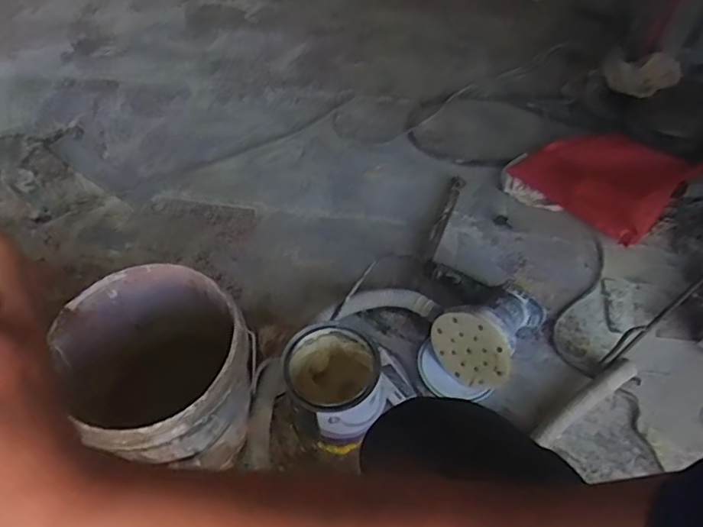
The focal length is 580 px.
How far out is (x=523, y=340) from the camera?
103.8 cm

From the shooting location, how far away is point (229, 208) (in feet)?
4.19

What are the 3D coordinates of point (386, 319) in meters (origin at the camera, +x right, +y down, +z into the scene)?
(0.063, 0.102, 1.062)

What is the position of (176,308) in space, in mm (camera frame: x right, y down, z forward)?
(-271, 69, 902)

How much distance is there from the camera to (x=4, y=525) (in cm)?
26.9

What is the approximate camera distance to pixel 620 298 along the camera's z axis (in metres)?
1.10

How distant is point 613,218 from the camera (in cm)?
123.6

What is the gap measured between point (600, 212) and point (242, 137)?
824mm

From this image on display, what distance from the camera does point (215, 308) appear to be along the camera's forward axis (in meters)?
0.89

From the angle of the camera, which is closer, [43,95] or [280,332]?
[280,332]

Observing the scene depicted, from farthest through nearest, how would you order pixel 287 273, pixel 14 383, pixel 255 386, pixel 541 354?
pixel 287 273 > pixel 541 354 > pixel 255 386 > pixel 14 383

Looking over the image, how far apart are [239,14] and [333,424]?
4.618 ft

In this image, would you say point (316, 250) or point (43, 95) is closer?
point (316, 250)

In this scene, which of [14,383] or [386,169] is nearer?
[14,383]

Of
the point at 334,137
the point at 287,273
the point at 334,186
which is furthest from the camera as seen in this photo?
the point at 334,137

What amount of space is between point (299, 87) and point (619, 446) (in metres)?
1.10

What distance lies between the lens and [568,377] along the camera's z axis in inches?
39.95

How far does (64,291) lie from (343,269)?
568 mm

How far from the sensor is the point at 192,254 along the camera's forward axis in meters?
1.22

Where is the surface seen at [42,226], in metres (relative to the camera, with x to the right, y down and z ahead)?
(-0.677, -0.081, 1.278)

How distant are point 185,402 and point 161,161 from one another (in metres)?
0.66

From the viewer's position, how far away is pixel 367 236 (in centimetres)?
123.8

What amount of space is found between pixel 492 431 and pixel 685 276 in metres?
0.73
